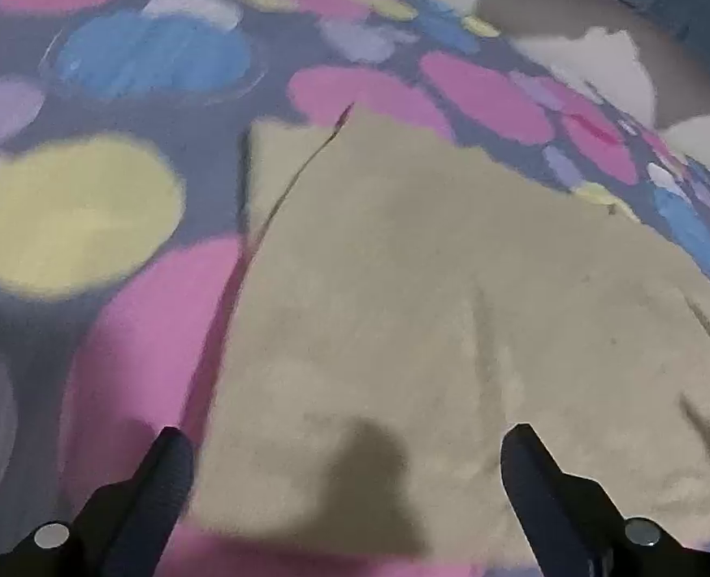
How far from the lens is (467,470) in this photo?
0.17 metres

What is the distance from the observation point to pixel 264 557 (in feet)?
0.40

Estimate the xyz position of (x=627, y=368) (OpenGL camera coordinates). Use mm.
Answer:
(155, -44, -249)

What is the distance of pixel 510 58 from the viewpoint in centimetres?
58.7

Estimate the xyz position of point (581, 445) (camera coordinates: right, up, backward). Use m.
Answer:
(0.100, -0.069, -0.195)

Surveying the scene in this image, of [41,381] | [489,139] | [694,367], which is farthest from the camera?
[489,139]

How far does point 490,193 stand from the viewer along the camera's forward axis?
319 millimetres

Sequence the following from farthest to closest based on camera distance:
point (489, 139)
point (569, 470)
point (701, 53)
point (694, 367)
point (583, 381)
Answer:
point (701, 53) > point (489, 139) > point (694, 367) > point (583, 381) > point (569, 470)

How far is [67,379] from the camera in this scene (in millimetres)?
136

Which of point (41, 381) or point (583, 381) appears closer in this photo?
point (41, 381)

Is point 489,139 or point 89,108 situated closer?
point 89,108

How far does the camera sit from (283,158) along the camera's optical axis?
0.831 ft

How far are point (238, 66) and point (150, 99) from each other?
0.271 feet

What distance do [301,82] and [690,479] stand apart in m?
0.35

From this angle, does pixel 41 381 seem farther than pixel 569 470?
No

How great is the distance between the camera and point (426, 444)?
16.7 centimetres

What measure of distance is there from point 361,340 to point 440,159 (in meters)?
0.18

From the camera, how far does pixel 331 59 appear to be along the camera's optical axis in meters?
0.37

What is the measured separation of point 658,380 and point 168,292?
0.881 feet

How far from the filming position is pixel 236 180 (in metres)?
0.23

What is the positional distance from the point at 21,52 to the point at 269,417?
29.2 cm

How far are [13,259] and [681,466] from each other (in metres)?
0.33

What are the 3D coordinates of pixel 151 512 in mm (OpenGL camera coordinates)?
(-39, -43, -83)
